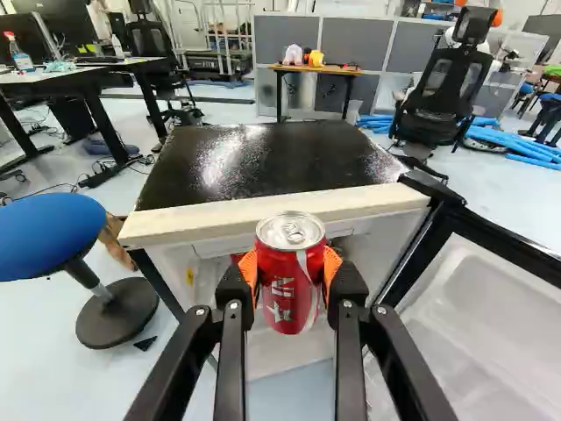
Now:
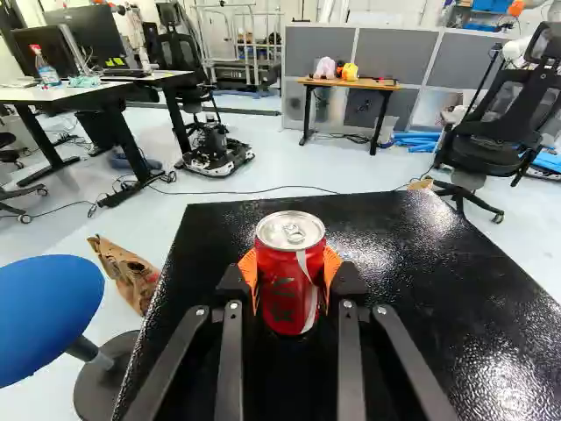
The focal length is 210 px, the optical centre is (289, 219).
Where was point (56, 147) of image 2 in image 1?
[30, 137]
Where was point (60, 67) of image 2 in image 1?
[33, 55]
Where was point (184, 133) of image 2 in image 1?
[160, 119]
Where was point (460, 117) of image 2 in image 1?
[407, 95]
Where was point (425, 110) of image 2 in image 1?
[387, 94]
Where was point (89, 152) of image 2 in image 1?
[64, 140]
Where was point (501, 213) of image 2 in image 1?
[446, 178]
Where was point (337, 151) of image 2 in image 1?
hidden
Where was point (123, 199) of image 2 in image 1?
[102, 180]
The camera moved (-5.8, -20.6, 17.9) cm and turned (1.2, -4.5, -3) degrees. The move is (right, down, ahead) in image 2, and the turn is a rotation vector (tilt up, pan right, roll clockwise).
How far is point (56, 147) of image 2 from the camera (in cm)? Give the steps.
Match in image 1: (30, 137)
Lens distortion: too large to triangulate
Depth ≈ 248.4 cm
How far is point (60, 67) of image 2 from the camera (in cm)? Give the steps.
Match in image 1: (33, 55)
Lens distortion: too large to triangulate
Depth ≈ 130.4 cm
